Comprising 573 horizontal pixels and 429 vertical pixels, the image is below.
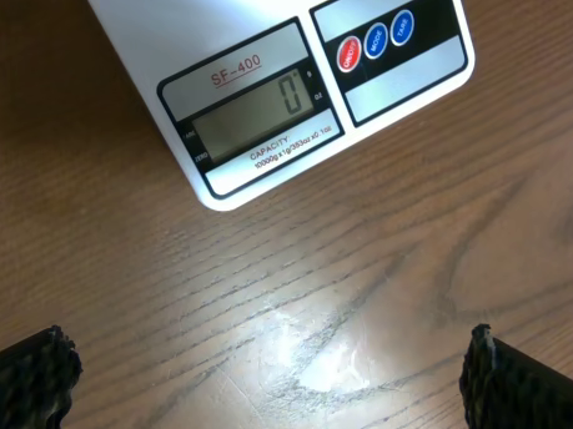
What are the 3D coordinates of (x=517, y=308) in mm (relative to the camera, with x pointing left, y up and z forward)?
(-136, -56, 242)

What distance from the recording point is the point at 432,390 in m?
0.235

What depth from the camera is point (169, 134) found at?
0.548ft

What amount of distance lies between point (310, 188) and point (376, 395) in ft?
0.403

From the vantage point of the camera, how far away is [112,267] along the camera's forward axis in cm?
18.6

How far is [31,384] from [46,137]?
0.421ft

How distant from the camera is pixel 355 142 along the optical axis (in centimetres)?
19.4

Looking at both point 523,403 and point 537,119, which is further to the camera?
point 537,119

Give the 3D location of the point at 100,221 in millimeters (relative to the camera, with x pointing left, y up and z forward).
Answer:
(85, -3, 183)

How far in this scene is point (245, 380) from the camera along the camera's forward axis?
0.208 m

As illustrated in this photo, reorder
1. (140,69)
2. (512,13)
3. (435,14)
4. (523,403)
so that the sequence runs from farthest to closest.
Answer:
(512,13) → (435,14) → (140,69) → (523,403)

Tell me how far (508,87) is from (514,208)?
6.7cm

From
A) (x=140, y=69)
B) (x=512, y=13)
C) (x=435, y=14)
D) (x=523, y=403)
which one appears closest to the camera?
(x=523, y=403)

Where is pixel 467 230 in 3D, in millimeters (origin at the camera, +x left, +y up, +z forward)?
(-100, -9, 228)

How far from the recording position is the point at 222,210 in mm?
183

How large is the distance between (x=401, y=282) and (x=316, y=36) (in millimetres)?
133

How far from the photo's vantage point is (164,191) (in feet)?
0.616

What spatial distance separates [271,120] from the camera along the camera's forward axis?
0.586 feet

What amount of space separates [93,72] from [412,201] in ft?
0.549

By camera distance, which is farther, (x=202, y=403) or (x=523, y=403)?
(x=202, y=403)

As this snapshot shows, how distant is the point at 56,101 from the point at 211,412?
16.7cm

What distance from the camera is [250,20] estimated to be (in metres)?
0.167

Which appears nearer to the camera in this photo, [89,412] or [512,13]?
[89,412]
